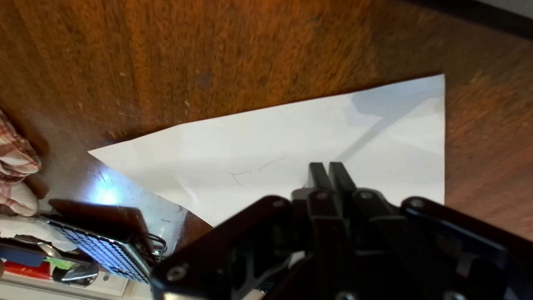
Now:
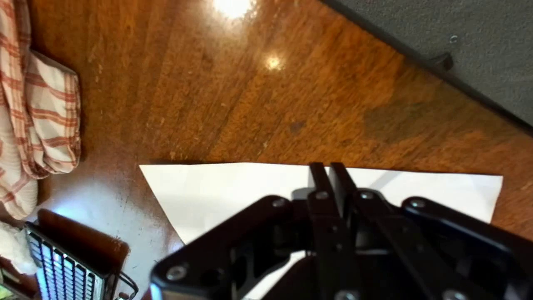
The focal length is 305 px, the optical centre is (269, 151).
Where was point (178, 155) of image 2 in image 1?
[117, 132]
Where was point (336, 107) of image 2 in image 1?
[232, 46]
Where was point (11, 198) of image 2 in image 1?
[13, 201]
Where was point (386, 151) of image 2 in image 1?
[308, 78]
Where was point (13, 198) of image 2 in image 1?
[14, 201]
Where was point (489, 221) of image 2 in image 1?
[444, 123]
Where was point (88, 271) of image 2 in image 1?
[111, 240]
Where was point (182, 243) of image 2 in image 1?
[172, 203]
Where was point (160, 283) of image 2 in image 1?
on the gripper
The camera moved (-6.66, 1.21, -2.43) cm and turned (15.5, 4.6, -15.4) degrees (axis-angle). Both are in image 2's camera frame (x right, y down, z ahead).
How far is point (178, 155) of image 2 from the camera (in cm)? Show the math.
In image 1: (117, 132)
Lens distortion: small
Without the rotation = (117, 132) rotated by (-15.5, -4.6, 15.4) degrees = (85, 170)
Parallax in x = 85 - 178 = -93 px
Pixels from centre = 85 - 269 = -184 px
Depth = (focal length * move right - pixels from centre * move ahead) / parallax = (305 * (-6.66) - (-184) * (-2.43)) / (-93) = (-2031.3 - 447.12) / (-93) = -2478.42 / (-93) = 26.6 cm
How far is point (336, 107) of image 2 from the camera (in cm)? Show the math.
In image 1: (232, 46)
Lens distortion: small
Without the rotation = (232, 46) rotated by (-15.5, -4.6, 15.4) degrees = (227, 122)
Parallax in x = 227 - 336 = -109 px
Pixels from centre = 227 - 269 = -42 px
Depth = (focal length * move right - pixels from centre * move ahead) / parallax = (305 * (-6.66) - (-42) * (-2.43)) / (-109) = (-2031.3 - 102.06) / (-109) = -2133.36 / (-109) = 19.6 cm
